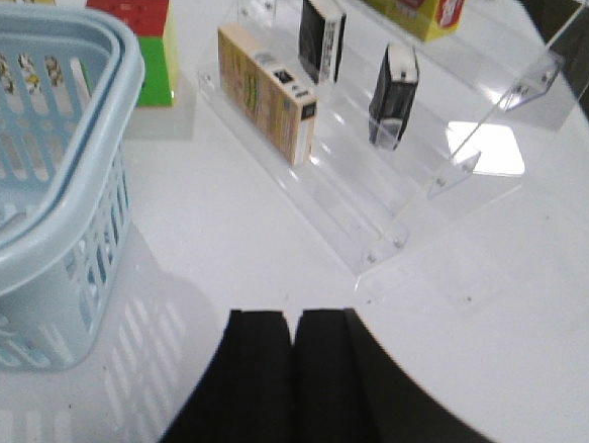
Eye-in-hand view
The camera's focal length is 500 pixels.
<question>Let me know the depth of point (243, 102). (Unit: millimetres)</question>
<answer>Depth: 543 mm.</answer>
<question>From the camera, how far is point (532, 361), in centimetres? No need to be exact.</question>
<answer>Estimated at 41 cm.</answer>
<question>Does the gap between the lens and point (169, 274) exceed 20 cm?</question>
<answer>Yes</answer>
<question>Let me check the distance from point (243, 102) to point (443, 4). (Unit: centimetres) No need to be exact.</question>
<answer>Somewhere around 23 cm.</answer>
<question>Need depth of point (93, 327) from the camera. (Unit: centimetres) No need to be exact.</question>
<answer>I'd say 36 cm.</answer>
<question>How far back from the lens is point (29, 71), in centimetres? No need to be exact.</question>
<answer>Maybe 37 cm.</answer>
